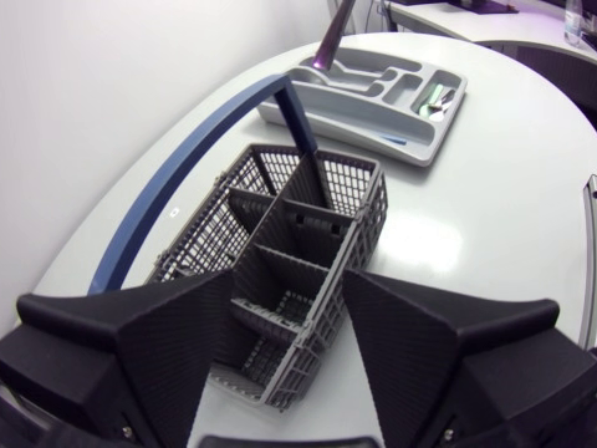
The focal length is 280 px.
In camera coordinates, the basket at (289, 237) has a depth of 0.273 metres.
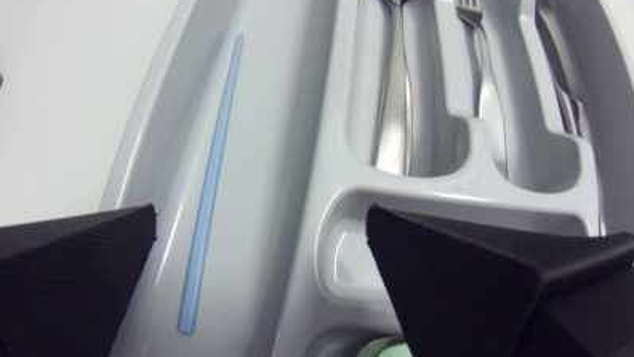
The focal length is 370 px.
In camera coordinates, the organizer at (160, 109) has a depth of 0.152 metres.
